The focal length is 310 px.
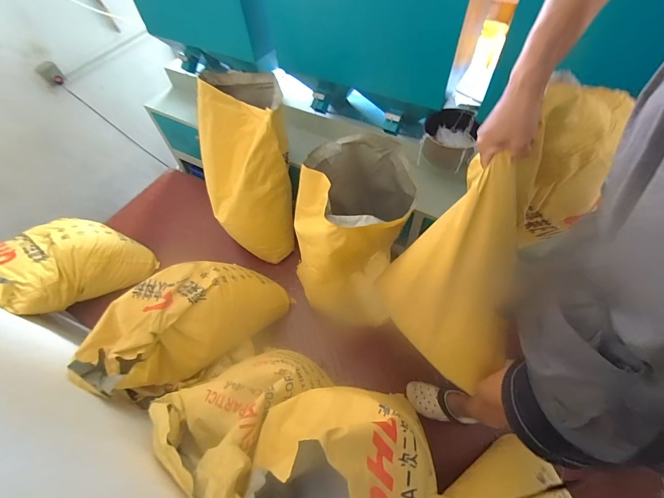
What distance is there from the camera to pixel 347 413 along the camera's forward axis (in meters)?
0.692

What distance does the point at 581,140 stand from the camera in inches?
18.64

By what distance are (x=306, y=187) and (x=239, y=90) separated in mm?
514

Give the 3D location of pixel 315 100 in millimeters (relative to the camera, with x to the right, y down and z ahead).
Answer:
(-61, -557, 1157)

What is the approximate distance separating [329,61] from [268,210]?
0.578 metres

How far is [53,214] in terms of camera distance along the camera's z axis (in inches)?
60.96

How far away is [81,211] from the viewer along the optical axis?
1.635m

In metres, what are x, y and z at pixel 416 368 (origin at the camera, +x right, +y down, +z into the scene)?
(0.318, 0.452, 1.168)

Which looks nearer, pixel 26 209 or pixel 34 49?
pixel 34 49

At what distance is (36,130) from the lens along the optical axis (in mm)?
1384

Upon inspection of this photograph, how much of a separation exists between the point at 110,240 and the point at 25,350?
19.87 inches

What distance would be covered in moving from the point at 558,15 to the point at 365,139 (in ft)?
1.992

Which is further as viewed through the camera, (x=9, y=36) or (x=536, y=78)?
(x=9, y=36)

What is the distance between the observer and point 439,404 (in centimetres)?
101.4

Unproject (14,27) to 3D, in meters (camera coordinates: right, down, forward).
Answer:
(-1.220, -0.853, 1.190)

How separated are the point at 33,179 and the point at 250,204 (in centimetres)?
115.5

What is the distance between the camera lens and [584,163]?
0.513 meters

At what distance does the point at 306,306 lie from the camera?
1.304 m

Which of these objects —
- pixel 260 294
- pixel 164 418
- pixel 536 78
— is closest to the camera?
pixel 536 78

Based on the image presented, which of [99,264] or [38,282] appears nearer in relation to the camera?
[38,282]

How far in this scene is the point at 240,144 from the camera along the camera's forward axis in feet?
3.705

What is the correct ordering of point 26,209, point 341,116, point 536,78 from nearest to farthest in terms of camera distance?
point 536,78
point 341,116
point 26,209

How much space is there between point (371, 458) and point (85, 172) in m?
1.852
